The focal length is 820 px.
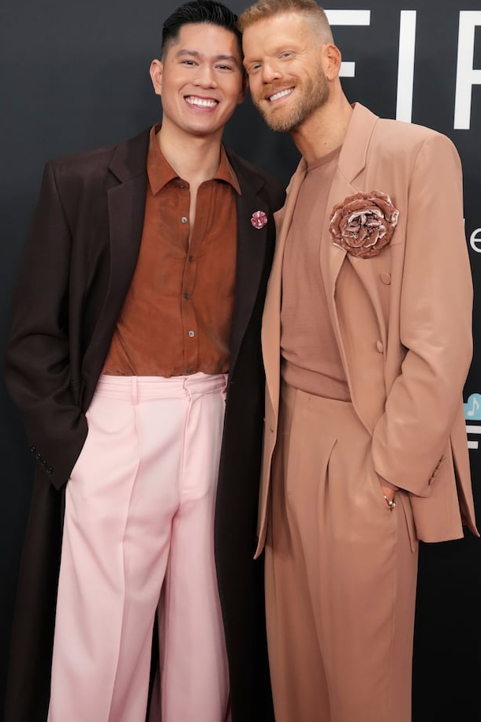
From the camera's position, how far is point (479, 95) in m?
2.74

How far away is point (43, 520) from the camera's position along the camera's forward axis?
2.50 metres

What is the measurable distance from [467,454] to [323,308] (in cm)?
58

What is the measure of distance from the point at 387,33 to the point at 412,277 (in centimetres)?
109

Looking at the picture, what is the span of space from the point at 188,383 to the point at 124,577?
0.59m

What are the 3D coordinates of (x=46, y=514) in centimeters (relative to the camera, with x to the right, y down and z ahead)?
(-59, 47, 250)

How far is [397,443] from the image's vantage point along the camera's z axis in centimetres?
209

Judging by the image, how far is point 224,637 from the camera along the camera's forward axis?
8.41ft

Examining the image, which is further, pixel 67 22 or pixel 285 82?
pixel 67 22

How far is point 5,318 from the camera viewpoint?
9.52 ft

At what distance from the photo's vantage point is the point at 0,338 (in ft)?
9.56

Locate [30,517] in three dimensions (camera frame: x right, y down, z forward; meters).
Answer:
(-0.65, 0.48, 2.54)

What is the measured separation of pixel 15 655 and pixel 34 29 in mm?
2039

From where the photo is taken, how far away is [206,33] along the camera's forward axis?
2386mm

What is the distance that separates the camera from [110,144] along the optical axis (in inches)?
111

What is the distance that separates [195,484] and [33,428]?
1.65ft

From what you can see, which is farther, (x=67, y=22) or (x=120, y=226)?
(x=67, y=22)

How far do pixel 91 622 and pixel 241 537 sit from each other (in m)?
0.50

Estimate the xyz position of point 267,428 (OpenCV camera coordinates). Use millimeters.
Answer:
(81, 202, 2457)

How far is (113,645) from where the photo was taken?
7.81 ft
